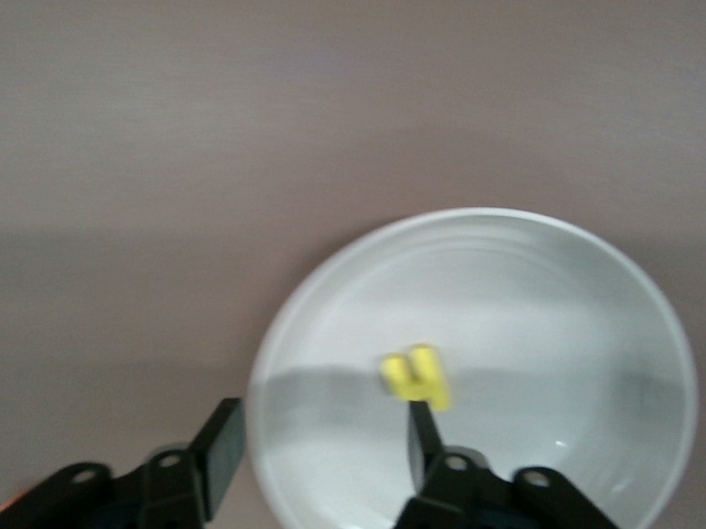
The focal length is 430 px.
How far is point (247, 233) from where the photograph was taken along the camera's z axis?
0.206m

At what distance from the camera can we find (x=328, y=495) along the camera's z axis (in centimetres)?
21.6

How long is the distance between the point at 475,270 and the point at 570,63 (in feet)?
0.331

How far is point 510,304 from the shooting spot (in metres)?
0.202

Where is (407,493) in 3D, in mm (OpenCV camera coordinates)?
(27, 119, 222)

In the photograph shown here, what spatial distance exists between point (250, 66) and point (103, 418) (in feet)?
0.644

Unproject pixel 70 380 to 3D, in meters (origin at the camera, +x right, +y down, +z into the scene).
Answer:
(-0.151, 0.061, 0.223)

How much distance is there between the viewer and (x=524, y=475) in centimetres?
10.5

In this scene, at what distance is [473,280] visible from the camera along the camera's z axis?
0.200 m

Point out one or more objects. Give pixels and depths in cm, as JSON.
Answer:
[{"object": "beige plate", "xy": [330, 298], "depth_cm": 19.4}]

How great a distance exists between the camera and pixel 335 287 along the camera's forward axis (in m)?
0.192

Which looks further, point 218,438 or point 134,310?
point 134,310

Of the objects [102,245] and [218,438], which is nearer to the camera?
[218,438]

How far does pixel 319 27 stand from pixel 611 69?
131 mm

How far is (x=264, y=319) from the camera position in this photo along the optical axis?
0.701 ft

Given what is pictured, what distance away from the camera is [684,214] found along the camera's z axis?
198 millimetres

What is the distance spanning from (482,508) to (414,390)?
0.333 feet

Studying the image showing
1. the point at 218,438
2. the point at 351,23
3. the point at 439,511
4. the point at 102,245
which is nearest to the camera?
the point at 439,511
